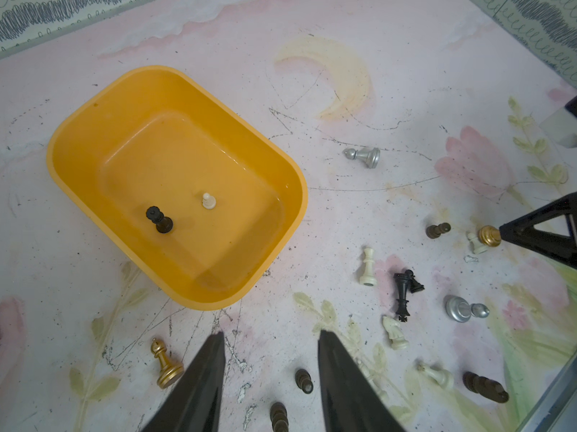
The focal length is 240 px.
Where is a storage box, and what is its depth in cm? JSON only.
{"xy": [140, 123], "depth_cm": 30.6}
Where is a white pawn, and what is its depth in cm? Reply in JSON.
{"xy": [208, 200], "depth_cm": 28.1}
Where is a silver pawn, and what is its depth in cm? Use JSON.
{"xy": [364, 155], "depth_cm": 31.8}
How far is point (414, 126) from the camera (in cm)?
35.1
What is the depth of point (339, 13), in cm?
41.2
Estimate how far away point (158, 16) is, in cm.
38.3
